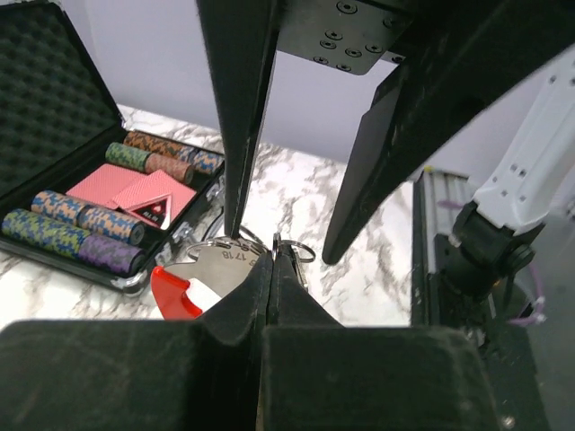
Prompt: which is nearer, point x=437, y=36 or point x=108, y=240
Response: point x=437, y=36

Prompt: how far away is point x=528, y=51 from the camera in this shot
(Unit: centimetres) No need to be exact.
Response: 8

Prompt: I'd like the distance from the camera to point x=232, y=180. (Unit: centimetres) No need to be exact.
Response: 12

